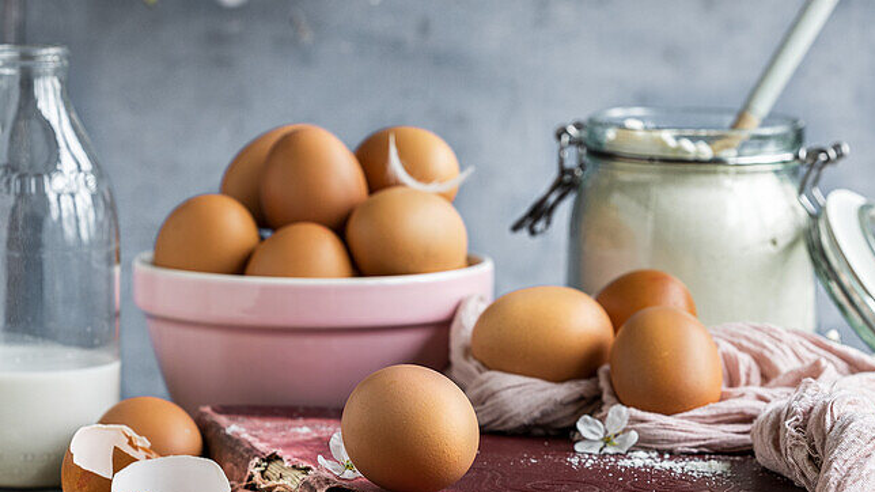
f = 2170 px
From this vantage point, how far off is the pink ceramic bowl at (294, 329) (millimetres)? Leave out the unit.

924

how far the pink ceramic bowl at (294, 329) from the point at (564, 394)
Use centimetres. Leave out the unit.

12.2

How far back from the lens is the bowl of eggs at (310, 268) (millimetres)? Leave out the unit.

922

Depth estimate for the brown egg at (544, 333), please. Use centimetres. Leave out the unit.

90.1

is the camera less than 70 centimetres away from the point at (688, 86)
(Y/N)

N

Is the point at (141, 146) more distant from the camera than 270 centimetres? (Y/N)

N

